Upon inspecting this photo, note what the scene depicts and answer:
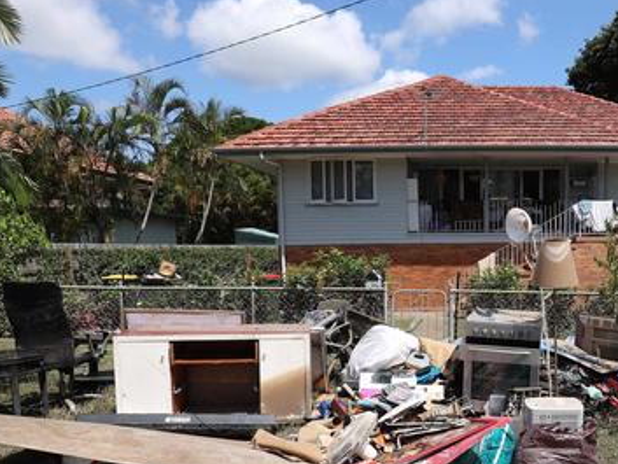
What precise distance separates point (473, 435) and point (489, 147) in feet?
40.4

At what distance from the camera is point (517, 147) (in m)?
15.9

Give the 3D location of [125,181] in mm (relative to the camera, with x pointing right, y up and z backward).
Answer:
(-6931, 1833, -26683)

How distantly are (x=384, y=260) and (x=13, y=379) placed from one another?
8433mm

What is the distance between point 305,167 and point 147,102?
38.8 feet

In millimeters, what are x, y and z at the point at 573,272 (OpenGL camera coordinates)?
(4070, -602, -9472)

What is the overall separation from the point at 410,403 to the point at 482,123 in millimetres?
13265

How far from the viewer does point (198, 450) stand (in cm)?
417

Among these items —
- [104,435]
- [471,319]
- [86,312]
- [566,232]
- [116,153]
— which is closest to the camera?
[104,435]

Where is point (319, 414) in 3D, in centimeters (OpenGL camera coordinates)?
(10, -180, -627)

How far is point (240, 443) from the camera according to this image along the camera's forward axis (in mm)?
4666

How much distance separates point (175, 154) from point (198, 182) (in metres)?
1.49

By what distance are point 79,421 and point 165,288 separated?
629 cm

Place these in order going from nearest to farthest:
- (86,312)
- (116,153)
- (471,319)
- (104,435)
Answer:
1. (104,435)
2. (471,319)
3. (86,312)
4. (116,153)

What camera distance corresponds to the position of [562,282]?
934cm

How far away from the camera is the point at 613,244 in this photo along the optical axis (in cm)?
575

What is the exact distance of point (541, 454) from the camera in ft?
14.0

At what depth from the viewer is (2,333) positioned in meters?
10.0

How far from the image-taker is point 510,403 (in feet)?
19.1

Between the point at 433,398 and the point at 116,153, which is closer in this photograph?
the point at 433,398

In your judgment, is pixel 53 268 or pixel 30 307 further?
pixel 53 268

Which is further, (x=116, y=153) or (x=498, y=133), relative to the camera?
(x=116, y=153)

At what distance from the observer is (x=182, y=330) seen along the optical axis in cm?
660
